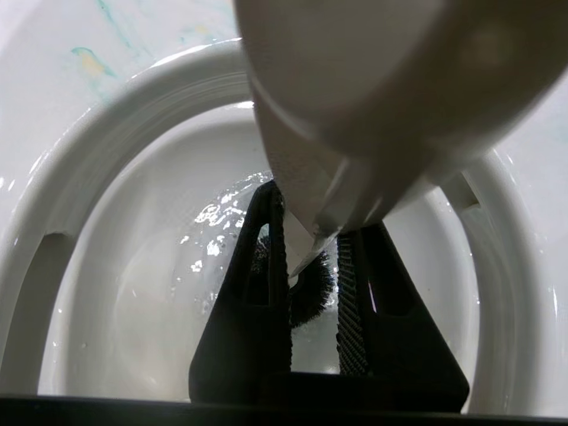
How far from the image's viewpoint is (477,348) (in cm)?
24.9

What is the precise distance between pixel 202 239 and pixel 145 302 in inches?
2.89

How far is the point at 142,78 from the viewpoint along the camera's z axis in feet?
0.701

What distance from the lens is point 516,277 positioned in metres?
0.215

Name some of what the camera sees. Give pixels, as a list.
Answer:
- toilet brush (315, 284)

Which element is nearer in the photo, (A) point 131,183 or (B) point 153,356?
(A) point 131,183

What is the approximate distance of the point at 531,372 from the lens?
202 mm

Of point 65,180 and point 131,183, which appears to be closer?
point 65,180

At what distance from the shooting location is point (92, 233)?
26.6 cm

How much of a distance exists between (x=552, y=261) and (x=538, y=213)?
27mm

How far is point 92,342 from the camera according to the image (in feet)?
0.895

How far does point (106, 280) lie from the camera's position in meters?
0.284

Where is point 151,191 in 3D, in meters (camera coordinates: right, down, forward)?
(-0.104, -0.017, 0.293)

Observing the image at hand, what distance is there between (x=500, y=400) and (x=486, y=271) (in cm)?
7.4

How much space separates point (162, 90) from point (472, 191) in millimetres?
202

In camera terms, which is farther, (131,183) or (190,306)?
(190,306)

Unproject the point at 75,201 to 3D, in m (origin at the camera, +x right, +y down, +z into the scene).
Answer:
(-0.134, -0.007, 0.239)

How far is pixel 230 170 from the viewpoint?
32.3 centimetres
